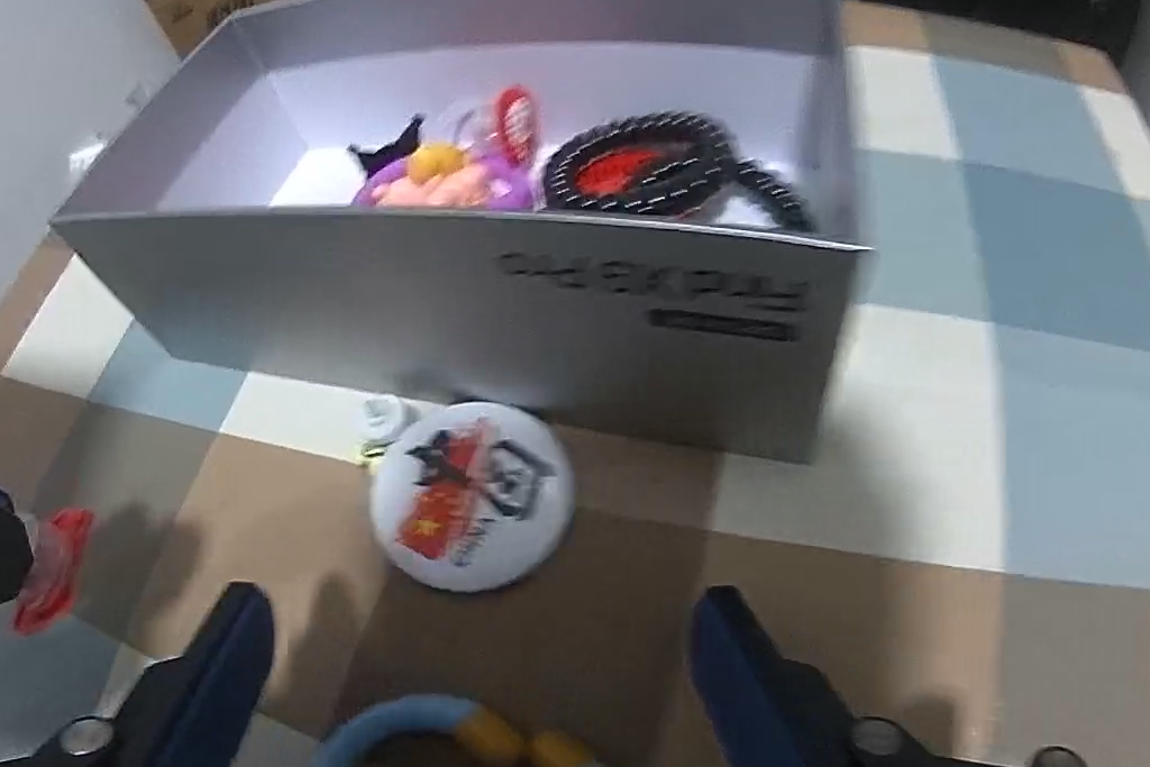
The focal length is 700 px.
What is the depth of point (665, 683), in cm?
11.7
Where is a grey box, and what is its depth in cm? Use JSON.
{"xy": [468, 294], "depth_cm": 11.9}
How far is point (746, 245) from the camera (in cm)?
8.7
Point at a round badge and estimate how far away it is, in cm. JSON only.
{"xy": [471, 493], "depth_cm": 14.0}
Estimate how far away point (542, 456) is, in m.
0.142
